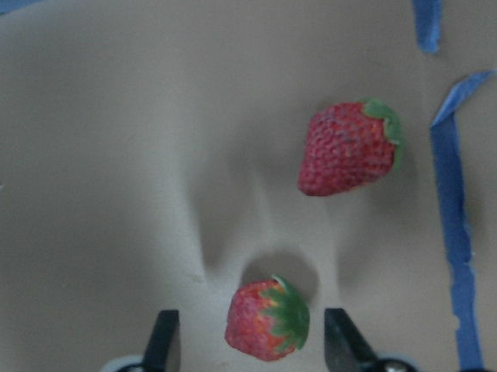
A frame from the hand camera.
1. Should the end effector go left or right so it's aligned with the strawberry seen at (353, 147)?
Right
